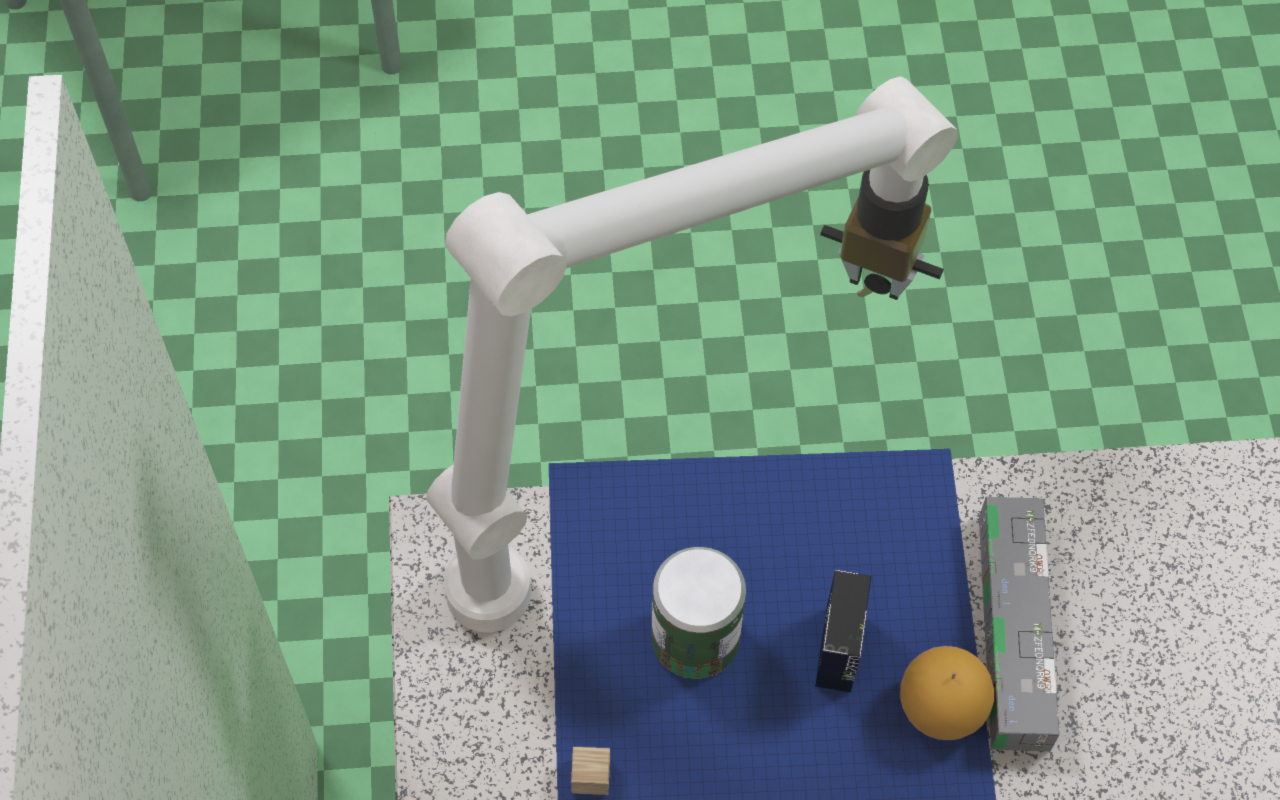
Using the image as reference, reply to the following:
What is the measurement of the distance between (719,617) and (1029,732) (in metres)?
0.27

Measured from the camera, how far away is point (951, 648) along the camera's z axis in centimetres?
169.7

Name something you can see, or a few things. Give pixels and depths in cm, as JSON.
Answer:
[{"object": "can", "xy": [697, 612], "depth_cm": 165.3}, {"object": "block", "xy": [590, 770], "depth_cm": 167.4}]

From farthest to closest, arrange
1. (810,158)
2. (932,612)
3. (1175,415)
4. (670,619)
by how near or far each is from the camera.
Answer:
(1175,415) > (932,612) > (670,619) > (810,158)

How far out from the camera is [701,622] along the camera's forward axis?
1.65 m

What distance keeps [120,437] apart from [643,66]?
1.57m

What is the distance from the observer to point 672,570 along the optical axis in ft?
5.48

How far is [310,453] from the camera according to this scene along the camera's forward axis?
8.421 feet

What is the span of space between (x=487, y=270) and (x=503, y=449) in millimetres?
228

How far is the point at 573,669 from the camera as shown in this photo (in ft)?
5.73

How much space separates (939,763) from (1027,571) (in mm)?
177

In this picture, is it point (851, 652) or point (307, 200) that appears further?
point (307, 200)

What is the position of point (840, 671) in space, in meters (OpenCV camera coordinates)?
(0.163, 0.221, 1.702)

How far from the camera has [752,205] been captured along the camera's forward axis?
1489mm

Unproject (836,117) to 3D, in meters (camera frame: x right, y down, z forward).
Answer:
(0.265, -0.380, 2.816)

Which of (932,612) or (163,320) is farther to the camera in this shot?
(163,320)

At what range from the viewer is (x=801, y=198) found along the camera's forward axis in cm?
275.2

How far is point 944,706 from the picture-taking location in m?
1.67
